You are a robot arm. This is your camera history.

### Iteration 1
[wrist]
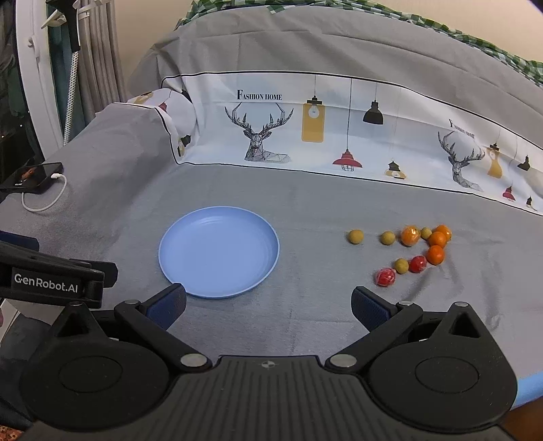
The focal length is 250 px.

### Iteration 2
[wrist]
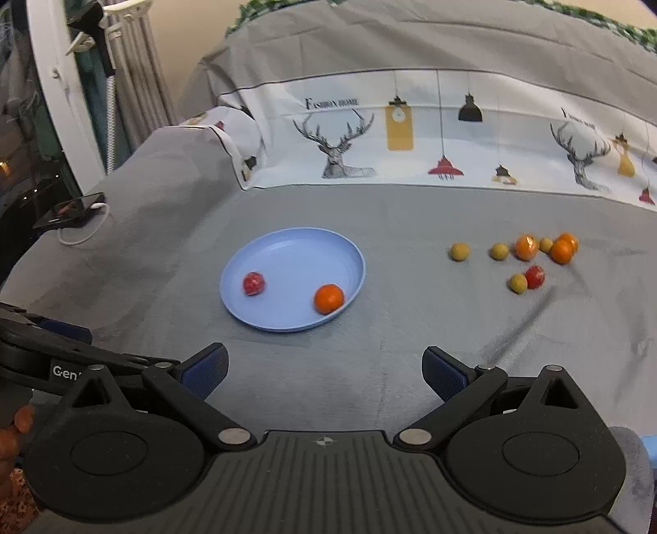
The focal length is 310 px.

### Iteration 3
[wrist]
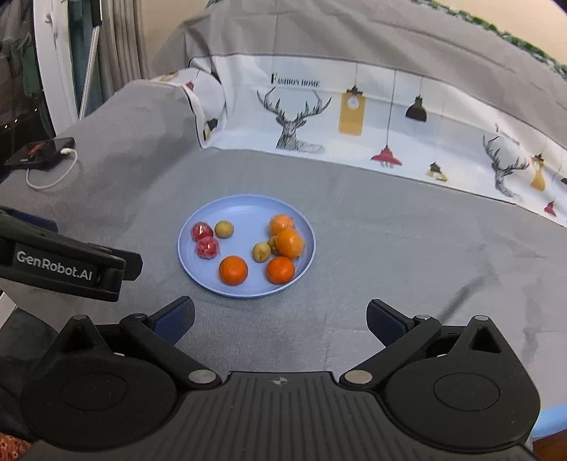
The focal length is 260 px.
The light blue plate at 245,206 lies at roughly 17.8 inches from the camera.
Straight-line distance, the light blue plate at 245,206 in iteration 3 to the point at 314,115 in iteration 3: 14.3 inches.
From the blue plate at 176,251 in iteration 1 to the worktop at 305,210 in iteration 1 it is 10.5 inches.
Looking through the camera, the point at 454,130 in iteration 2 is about 24.1 inches away.
